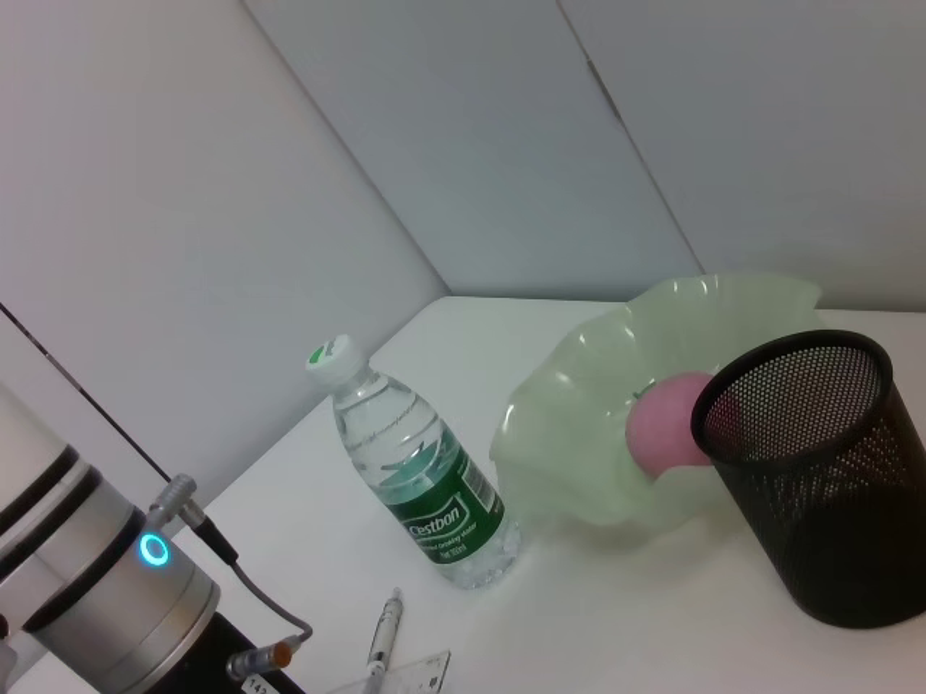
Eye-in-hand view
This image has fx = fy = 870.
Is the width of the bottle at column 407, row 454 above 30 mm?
yes
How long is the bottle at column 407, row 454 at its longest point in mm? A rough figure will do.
180
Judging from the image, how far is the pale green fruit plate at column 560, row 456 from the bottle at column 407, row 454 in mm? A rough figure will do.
117
